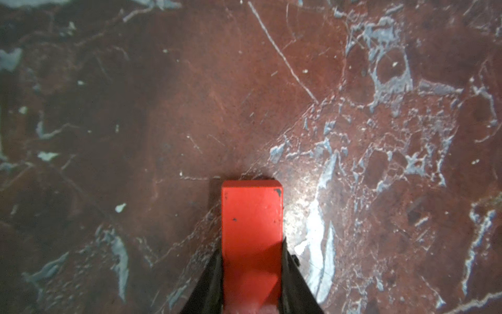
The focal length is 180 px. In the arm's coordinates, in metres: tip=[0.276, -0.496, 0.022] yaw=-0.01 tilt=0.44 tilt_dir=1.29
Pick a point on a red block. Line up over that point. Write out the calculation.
Red block: pixel (251, 230)
Where the gripper would land: (250, 255)
Offset right in the image ~ -0.001 m
Offset up in the image ~ 0.019 m
Image right, in the arm's axes = (cos(yaw), sin(yaw)) = (cos(-0.01), sin(-0.01)) = (1.000, -0.010)
Image up, in the arm's axes = (-sin(yaw), cos(yaw)) = (0.010, 1.000)
Move = offset right * image right + offset up * image up = -0.001 * (1.000, -0.010) + 0.019 * (0.010, 1.000) = (-0.001, 0.019) m
Target = tip + move = (0.276, -0.496) + (-0.001, 0.019) = (0.275, -0.477) m
Length of the move = sqrt((-0.001)**2 + 0.019**2) = 0.019 m
Lined up already (within 0.02 m)? 0.019 < 0.02, so yes
